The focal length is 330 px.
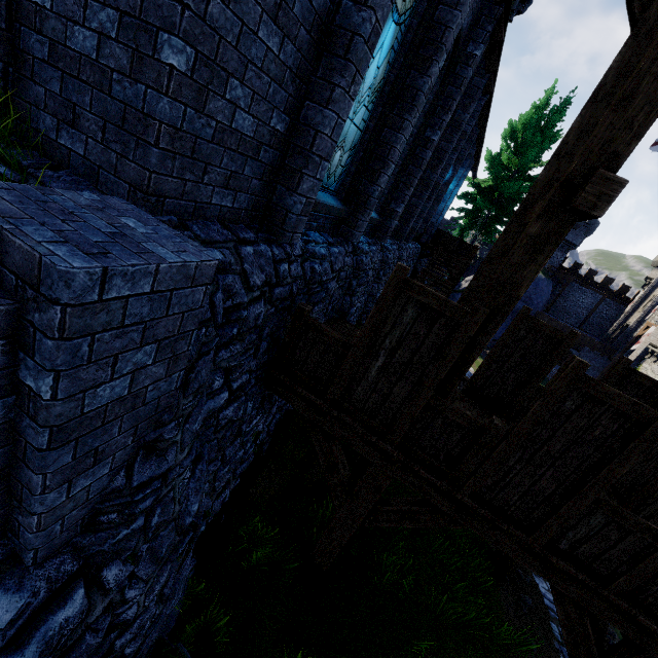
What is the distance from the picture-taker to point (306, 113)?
3.85m

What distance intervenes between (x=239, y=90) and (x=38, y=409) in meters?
2.98

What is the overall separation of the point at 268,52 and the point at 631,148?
3419mm

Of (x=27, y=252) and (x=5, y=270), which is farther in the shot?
(x=5, y=270)

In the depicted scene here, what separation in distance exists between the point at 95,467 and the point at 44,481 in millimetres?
327

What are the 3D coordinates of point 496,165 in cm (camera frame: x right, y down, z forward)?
(1109, -1089, 2184)

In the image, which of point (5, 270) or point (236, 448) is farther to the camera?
point (236, 448)

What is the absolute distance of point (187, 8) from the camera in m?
2.28

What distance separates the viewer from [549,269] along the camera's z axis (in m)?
39.7

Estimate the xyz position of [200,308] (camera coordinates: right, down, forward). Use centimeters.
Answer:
(-91, -14, 233)

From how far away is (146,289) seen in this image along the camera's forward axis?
1795 millimetres

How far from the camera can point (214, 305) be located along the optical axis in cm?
289

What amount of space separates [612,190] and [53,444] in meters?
4.49

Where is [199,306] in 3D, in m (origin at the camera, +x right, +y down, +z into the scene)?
(-0.90, -0.15, 2.31)

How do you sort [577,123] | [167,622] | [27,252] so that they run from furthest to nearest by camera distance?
[577,123]
[167,622]
[27,252]

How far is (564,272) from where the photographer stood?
40.8m

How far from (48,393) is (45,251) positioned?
0.72 meters

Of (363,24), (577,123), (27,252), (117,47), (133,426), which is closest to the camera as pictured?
(27,252)

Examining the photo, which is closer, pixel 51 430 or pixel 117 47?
pixel 51 430

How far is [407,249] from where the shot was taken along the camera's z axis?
47.0ft

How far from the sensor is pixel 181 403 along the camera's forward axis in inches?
109

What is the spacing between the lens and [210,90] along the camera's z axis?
2756 millimetres

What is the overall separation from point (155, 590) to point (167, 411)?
6.78ft
